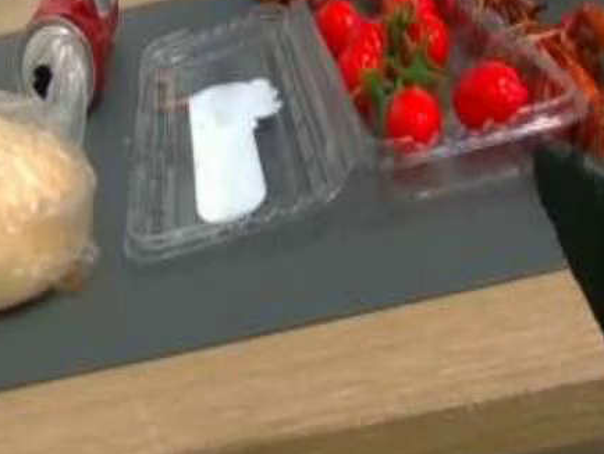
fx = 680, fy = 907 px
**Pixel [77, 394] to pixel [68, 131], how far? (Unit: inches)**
roughly 6.1 inches

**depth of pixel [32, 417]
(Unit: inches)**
roughly 9.6 inches

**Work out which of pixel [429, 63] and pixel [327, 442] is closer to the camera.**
pixel [327, 442]

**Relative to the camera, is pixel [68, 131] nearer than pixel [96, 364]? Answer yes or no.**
no

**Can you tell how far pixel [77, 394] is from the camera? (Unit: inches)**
roughly 9.9 inches

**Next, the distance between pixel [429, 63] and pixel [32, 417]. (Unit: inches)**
roughly 9.9 inches

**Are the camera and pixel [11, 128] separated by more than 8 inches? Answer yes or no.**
yes

